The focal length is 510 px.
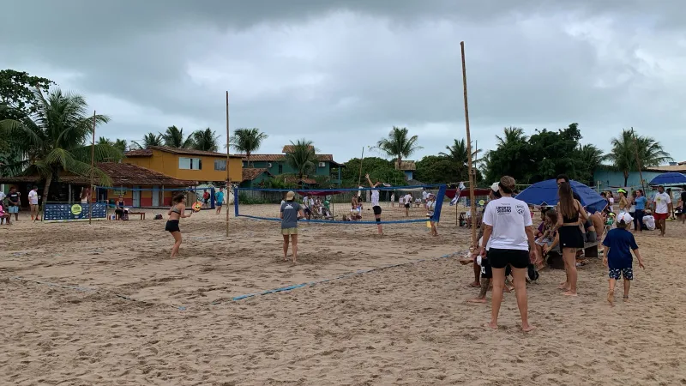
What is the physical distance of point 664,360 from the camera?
3939 millimetres

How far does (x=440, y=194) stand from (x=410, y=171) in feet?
179

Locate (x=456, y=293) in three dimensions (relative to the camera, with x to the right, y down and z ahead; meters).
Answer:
(1.43, 1.27, 6.43)

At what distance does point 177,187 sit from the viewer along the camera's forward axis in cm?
3591

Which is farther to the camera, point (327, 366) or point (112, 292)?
point (112, 292)

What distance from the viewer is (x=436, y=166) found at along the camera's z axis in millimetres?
55562

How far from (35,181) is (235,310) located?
27.4 metres

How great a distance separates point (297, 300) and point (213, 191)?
29.0 meters

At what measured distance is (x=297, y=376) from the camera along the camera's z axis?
3.61 m

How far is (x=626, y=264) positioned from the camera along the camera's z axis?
5.89 metres

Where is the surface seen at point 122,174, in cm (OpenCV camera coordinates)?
(-1443, -120, 3344)

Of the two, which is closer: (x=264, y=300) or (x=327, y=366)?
(x=327, y=366)

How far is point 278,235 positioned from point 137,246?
156 inches

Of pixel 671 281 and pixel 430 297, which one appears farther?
pixel 671 281

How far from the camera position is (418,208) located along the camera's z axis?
109 feet

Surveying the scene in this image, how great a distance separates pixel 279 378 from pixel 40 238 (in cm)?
1223

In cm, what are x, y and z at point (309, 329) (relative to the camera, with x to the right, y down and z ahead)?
(-31, 129, 483)

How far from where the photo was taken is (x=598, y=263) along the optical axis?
29.5 feet

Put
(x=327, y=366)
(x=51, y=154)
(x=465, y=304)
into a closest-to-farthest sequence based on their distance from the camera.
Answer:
(x=327, y=366) → (x=465, y=304) → (x=51, y=154)

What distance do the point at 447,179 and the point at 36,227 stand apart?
44.1 m

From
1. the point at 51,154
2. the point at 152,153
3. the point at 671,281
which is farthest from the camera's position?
the point at 152,153

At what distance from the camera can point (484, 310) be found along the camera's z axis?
18.0ft

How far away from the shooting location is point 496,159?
141 feet
